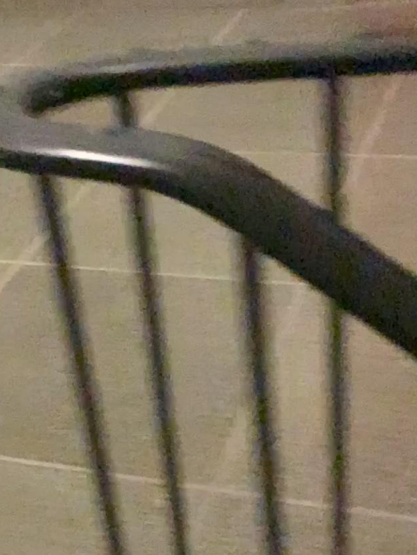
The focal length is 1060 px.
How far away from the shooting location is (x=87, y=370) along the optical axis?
1.79m

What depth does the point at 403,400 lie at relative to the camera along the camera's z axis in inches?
73.9

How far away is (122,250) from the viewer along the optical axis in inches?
96.0

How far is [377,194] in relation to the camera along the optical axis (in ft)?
8.65

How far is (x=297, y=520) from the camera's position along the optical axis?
1.62 metres

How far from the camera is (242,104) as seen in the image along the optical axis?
126 inches

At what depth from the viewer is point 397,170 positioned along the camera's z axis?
275 cm

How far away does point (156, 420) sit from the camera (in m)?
0.98
